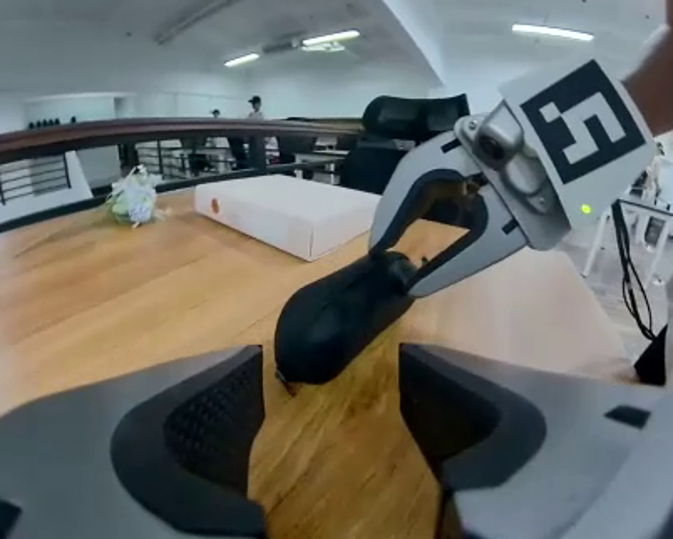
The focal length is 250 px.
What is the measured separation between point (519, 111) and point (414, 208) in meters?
0.099

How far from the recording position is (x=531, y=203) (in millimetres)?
131

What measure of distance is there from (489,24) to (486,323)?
15.996 ft

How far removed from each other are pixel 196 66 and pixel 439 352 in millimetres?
6720

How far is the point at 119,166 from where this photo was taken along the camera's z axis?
3535 mm

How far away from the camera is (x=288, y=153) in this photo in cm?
259.5

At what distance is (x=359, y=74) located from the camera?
3.886m

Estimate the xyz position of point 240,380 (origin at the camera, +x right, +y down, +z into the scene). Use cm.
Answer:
(-3.0, 3.6, 7.7)

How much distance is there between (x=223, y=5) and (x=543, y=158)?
500.5cm

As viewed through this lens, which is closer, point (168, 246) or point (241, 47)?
point (168, 246)

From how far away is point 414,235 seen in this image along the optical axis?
46.9 centimetres

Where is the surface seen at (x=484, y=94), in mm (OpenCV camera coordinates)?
(2458, -2738, 3157)

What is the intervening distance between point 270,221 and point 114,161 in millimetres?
5367

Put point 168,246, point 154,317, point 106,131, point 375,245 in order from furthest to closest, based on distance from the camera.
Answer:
1. point 106,131
2. point 168,246
3. point 154,317
4. point 375,245

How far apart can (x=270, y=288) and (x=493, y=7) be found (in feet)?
15.348

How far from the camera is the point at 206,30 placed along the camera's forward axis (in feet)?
10.402

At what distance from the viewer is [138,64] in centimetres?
311.5

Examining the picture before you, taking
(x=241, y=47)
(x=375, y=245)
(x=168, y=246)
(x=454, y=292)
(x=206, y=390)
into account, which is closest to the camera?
(x=206, y=390)

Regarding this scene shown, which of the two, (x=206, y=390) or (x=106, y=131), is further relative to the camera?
(x=106, y=131)

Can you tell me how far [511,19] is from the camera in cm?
219.5

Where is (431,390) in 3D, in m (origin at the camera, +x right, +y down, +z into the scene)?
(0.030, 0.040, 0.078)

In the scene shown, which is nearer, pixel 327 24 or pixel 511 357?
pixel 511 357

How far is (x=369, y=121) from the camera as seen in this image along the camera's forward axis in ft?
2.421
